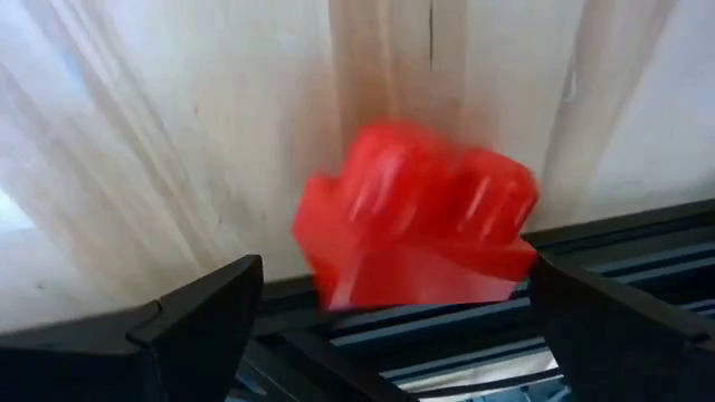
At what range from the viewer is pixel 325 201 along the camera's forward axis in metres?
0.10

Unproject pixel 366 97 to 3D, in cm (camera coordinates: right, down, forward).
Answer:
(0.2, -2.8, 9.5)

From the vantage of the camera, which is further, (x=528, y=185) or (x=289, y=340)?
(x=289, y=340)

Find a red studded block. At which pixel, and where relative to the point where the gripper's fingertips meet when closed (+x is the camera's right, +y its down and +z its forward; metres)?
(416, 216), offset (0.003, -0.016, -0.024)

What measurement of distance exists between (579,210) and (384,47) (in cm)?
11.0

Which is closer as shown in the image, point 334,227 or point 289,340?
point 334,227

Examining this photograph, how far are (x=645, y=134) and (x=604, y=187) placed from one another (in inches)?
0.92

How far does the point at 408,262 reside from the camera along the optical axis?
93 mm

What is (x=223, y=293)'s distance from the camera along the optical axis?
0.272ft

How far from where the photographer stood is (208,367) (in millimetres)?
77

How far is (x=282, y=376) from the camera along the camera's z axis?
0.11 meters

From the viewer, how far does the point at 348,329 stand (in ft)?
0.44

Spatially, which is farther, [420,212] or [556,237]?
[556,237]

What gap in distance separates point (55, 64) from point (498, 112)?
11.0cm

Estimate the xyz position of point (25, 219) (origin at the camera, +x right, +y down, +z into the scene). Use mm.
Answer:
(-94, 4, 100)

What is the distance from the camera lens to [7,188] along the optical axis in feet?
0.30

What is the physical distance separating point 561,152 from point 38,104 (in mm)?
147

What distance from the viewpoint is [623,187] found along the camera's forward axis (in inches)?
5.60
